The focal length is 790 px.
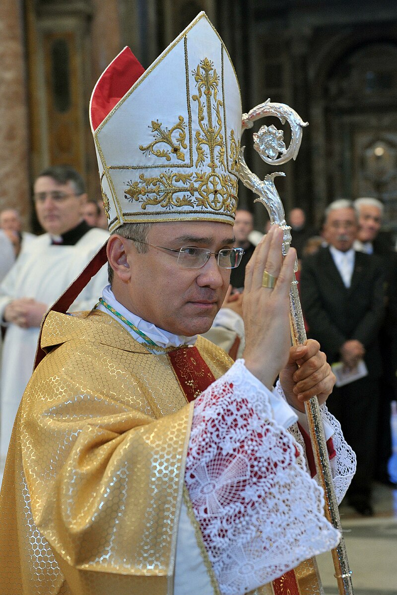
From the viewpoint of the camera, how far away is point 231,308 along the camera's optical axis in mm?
4133

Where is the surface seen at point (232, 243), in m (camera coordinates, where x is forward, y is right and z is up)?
(1.86, 0.08, 0.13)

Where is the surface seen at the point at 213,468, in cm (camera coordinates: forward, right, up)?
(149, 3, -33)

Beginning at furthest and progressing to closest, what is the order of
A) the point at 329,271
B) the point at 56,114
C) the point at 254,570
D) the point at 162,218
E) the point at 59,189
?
the point at 56,114 > the point at 329,271 > the point at 59,189 > the point at 162,218 > the point at 254,570

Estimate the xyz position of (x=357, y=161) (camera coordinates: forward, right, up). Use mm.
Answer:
(15508, 3126, 2676)

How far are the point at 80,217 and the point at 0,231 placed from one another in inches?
51.2

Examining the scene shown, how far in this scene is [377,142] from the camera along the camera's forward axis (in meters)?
15.4

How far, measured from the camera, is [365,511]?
5.14 m

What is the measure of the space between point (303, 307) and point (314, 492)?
3930 mm

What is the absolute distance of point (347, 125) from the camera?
1556cm

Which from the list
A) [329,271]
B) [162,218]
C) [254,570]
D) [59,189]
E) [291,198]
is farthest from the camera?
[291,198]

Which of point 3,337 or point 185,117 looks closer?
point 185,117

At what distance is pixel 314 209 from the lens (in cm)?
1530

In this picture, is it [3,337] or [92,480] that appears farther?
[3,337]

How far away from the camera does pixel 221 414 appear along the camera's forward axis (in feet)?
4.91

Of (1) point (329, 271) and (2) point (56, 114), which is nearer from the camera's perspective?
(1) point (329, 271)

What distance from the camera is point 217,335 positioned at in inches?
155

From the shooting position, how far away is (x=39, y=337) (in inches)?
74.0

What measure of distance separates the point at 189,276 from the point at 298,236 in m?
8.19

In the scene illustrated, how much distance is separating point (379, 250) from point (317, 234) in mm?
2375

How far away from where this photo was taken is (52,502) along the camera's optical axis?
4.97ft

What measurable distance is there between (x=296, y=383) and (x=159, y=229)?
0.50 m

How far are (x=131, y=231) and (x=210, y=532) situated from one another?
2.43 ft
